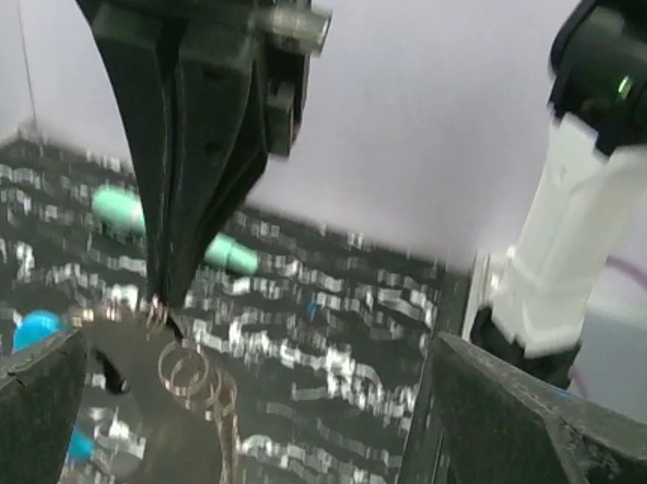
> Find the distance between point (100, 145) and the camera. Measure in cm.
The camera is 93.3 cm from point (100, 145).
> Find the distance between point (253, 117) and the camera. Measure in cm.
The camera is 22.0 cm from point (253, 117).
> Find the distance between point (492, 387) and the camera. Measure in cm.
The camera is 11.2 cm from point (492, 387).
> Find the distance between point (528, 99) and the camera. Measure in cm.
The camera is 72.2 cm from point (528, 99).
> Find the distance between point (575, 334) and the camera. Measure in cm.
The camera is 50.6 cm from point (575, 334).
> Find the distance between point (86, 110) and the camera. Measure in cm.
The camera is 91.7 cm from point (86, 110).
